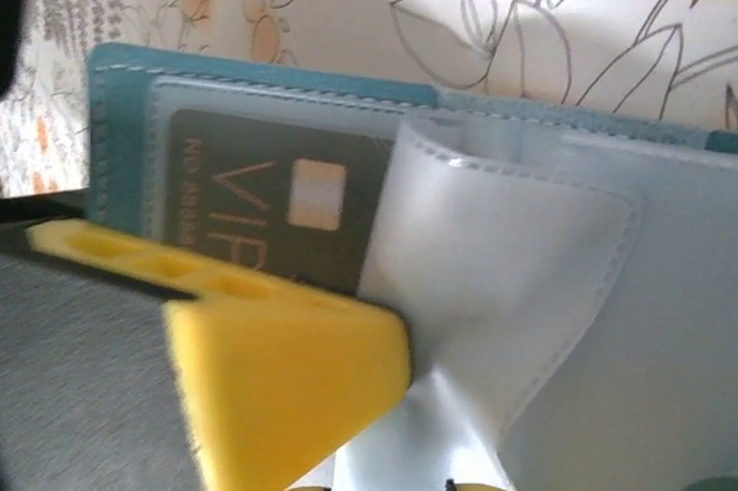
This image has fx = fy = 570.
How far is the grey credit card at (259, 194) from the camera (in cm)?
9.8
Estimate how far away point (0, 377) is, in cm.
8.0
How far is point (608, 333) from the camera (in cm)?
8.0
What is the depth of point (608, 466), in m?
0.084
